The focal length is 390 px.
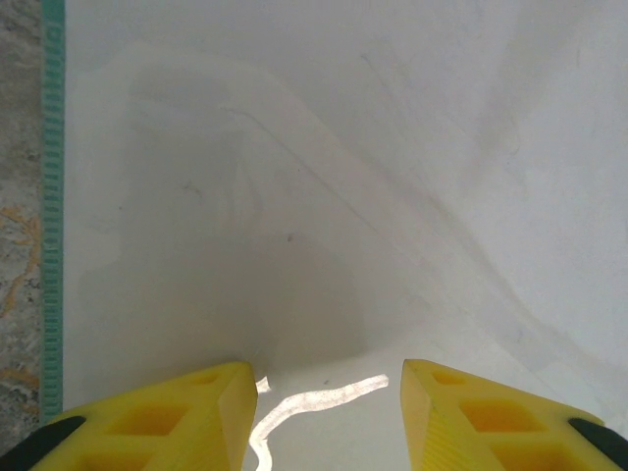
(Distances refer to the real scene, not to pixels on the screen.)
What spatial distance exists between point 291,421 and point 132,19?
0.310 feet

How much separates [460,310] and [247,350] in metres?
0.062

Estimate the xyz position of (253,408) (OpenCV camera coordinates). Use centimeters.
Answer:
(-1.6, 4.3, 9.6)

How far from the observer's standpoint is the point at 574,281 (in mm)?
126

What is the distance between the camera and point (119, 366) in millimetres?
80

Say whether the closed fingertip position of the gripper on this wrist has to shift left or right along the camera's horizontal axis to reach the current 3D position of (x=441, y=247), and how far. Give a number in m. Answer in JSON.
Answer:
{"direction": "right", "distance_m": 0.032}

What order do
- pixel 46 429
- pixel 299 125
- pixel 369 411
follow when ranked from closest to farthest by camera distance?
pixel 46 429, pixel 299 125, pixel 369 411

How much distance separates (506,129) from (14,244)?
4.61 inches

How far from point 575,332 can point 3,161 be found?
0.164 m

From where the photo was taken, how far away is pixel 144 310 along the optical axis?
0.079 metres

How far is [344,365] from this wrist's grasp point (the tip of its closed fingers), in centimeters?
0.9

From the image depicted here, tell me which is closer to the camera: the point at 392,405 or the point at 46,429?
the point at 46,429

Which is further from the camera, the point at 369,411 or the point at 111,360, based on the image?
the point at 369,411

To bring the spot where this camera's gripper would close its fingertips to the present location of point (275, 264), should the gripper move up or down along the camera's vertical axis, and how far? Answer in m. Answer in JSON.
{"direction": "up", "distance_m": 0.029}

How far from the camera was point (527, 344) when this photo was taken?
0.407 ft

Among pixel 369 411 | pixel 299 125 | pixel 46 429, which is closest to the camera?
pixel 46 429

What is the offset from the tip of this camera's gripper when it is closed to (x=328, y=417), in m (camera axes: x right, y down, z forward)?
(0.001, 0.013, 0.008)

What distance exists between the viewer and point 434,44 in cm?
9.2

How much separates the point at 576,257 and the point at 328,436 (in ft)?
0.316

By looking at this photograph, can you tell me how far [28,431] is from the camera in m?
0.078

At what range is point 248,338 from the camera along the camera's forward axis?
3.46 inches

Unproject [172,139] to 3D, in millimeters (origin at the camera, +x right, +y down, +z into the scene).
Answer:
(-29, -19, 75)

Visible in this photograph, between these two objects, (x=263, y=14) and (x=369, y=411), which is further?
(x=369, y=411)

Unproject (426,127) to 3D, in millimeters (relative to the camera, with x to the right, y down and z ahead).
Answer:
(27, -27, 96)

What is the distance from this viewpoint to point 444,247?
10.5 centimetres

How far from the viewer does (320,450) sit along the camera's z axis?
0.333 ft

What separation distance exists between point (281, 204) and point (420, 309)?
50 mm
